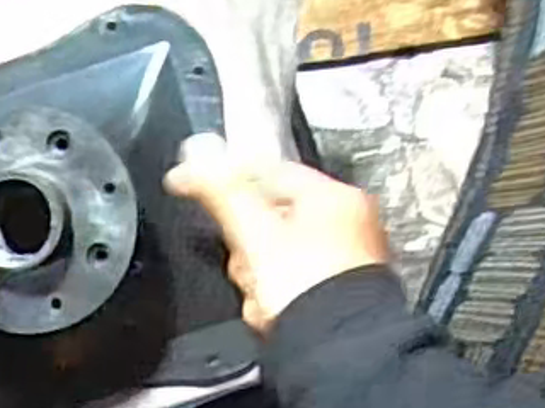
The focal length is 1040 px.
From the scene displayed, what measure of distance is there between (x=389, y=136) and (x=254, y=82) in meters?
0.256

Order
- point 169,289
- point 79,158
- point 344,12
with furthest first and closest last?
point 344,12 → point 169,289 → point 79,158

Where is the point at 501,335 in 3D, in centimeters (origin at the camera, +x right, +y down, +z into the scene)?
(8.3, 4.8, 38.1)

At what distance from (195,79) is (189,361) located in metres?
0.140

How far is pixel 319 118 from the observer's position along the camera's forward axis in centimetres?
76.8

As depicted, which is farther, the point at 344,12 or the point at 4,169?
the point at 344,12

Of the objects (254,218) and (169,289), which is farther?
(169,289)

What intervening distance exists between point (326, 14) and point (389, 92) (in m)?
0.075

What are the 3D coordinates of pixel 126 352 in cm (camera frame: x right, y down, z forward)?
(-7.3, 7.4, 51.5)

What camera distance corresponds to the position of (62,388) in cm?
51.3

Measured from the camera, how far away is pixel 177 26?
51.2cm

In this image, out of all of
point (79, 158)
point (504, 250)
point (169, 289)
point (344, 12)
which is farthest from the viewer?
point (344, 12)

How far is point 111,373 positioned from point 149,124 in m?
0.126

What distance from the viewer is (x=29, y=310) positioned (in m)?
0.448

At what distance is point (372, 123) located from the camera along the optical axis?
766 mm

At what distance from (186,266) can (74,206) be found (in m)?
0.081

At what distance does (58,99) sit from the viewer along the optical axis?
1.657 feet

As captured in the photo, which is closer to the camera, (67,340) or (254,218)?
(254,218)

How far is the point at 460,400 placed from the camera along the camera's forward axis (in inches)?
13.81

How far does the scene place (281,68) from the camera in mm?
545

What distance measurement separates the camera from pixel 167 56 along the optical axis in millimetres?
514

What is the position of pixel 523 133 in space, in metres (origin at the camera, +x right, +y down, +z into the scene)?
(0.091, -0.026, 0.387)
